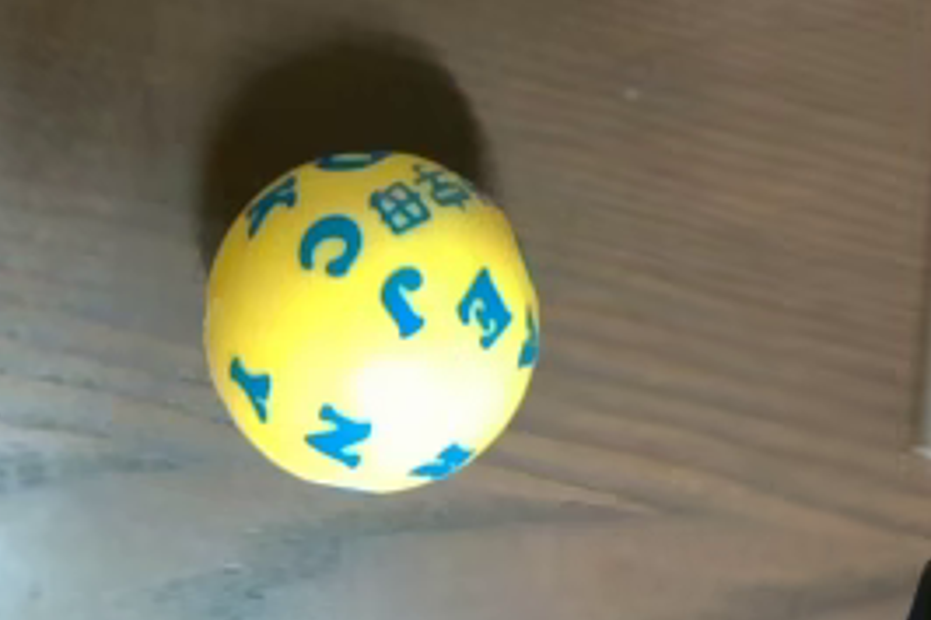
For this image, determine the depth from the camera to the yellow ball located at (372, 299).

The yellow ball located at (372, 299) sits about 196 mm away.

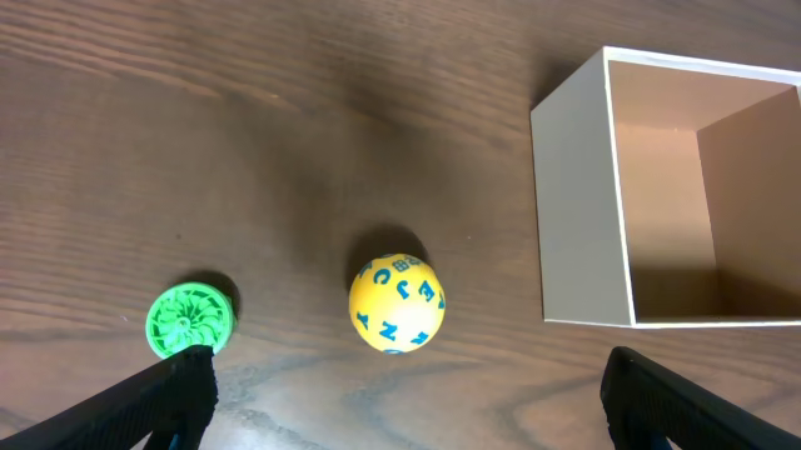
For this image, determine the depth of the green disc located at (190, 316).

The green disc located at (190, 316) sits about 259 mm away.

